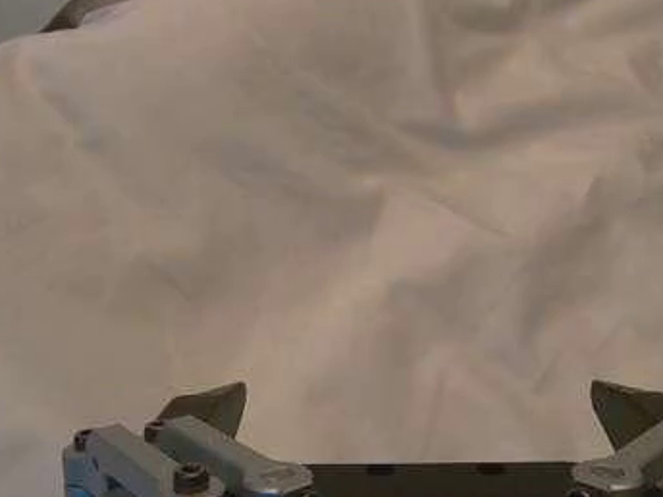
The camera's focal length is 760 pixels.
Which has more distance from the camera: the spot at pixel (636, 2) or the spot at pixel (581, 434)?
The spot at pixel (636, 2)
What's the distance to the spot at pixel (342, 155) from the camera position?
35.9 centimetres
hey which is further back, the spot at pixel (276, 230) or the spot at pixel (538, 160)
The spot at pixel (538, 160)
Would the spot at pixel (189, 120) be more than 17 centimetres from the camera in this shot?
Yep
